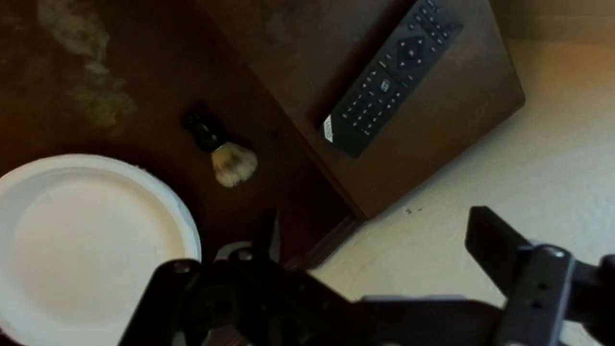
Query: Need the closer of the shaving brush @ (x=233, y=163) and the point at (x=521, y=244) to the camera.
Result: The point at (x=521, y=244).
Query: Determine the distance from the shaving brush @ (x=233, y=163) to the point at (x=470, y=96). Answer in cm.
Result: 28.8cm.
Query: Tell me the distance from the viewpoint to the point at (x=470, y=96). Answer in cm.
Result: 39.0cm.
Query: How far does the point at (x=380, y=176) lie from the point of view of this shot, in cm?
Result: 40.6cm.
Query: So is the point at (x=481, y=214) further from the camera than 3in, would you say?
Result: Yes.
